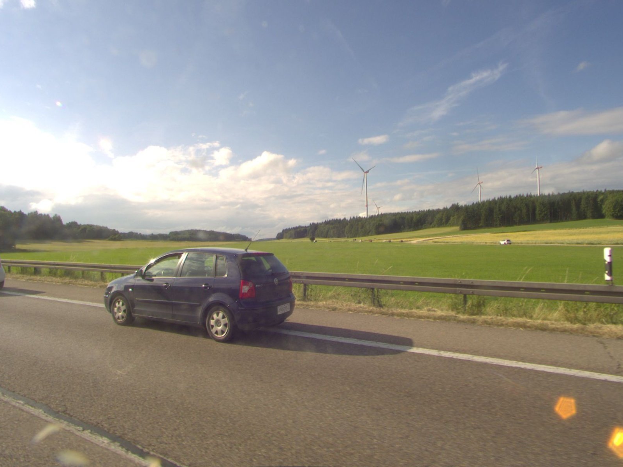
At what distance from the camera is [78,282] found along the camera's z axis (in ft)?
46.0

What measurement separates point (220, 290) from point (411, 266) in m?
46.9

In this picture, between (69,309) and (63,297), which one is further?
(63,297)

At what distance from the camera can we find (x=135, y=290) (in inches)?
266

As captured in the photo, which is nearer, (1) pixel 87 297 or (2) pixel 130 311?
(2) pixel 130 311

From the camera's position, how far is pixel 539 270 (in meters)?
41.6

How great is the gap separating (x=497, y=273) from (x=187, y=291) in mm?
39535

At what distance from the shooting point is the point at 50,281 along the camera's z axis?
48.7ft

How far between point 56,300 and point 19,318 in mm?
2783

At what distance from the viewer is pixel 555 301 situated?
7277mm

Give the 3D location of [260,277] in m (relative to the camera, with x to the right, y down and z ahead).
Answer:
(-0.78, 0.65, 5.79)

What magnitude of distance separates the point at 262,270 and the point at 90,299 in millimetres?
6549

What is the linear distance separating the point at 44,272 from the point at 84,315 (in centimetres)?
1184

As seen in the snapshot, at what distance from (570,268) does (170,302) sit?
47.7 meters

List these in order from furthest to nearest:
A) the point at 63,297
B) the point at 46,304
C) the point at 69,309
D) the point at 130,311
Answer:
the point at 63,297
the point at 46,304
the point at 69,309
the point at 130,311

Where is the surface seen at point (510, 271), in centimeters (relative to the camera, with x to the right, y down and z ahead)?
(2121, 388, 4215)

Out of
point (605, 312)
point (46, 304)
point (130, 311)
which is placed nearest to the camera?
point (130, 311)

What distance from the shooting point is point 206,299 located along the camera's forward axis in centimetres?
592

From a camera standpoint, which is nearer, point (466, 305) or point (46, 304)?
point (466, 305)

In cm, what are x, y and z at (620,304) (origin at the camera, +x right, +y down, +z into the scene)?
(526, 117, 681)

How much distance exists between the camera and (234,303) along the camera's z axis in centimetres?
568

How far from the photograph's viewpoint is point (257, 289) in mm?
5728

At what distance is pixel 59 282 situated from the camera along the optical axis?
14.5m
